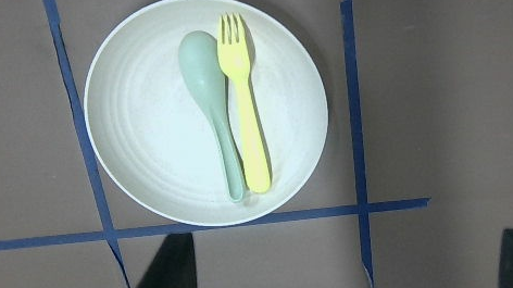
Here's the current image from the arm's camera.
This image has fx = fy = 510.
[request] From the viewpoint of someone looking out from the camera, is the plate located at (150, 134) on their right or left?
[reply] left
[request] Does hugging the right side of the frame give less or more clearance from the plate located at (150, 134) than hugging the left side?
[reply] more
